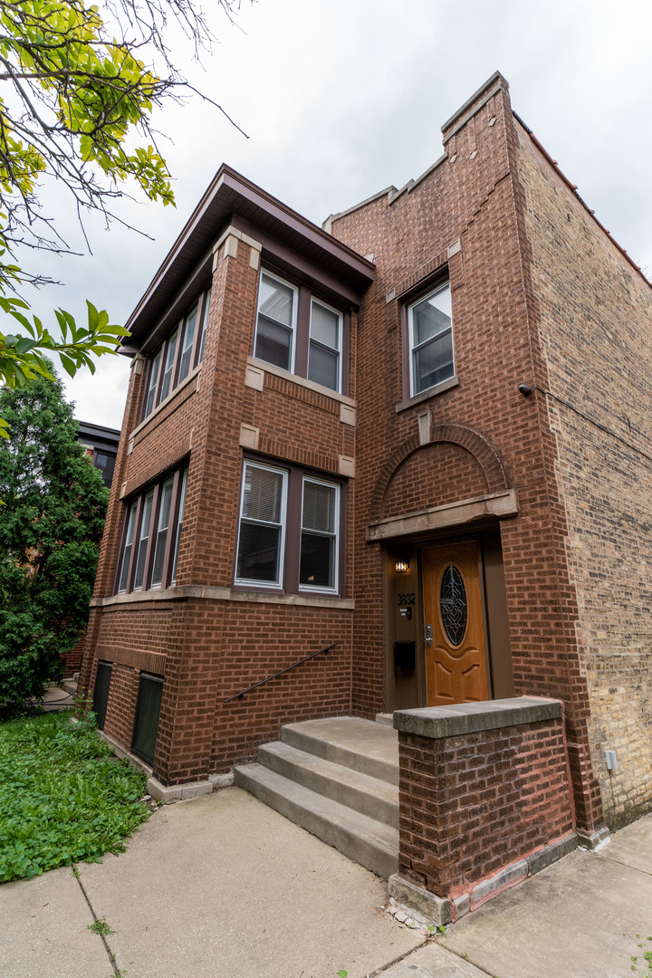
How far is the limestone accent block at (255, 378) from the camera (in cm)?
594.4
